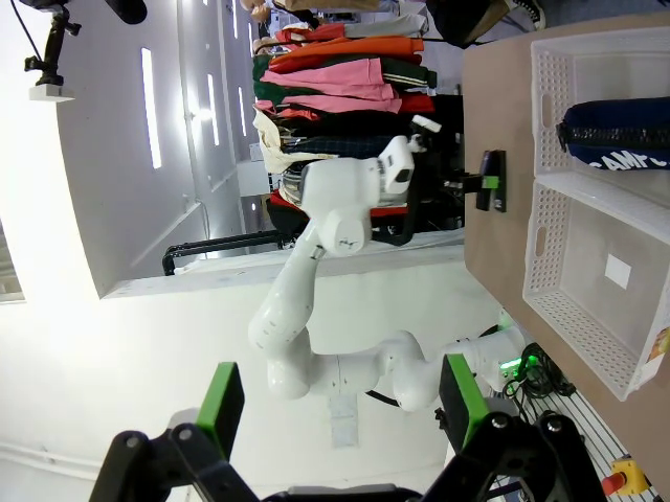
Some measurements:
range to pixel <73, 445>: 2.28 m.
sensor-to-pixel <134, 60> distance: 2.25 m.
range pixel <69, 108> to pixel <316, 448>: 2.53 m.
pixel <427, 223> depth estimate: 2.47 m.
